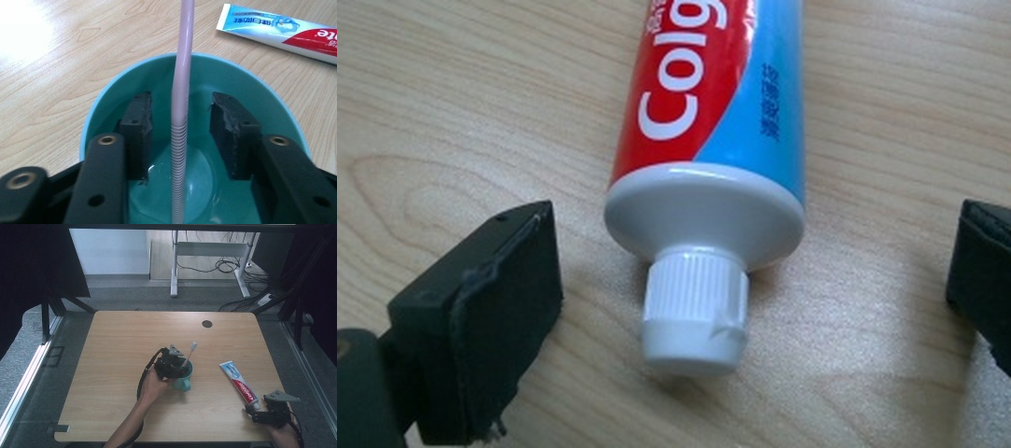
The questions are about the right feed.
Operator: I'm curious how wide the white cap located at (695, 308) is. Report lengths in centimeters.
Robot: approx. 1.7cm
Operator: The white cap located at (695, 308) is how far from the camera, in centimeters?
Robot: approx. 7.2cm
